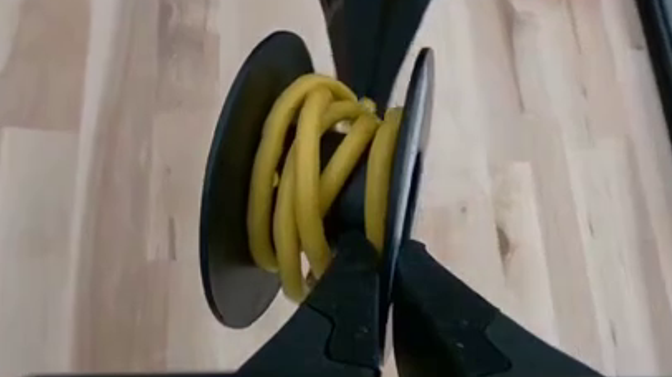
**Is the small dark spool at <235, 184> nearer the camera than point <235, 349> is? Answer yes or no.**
Yes

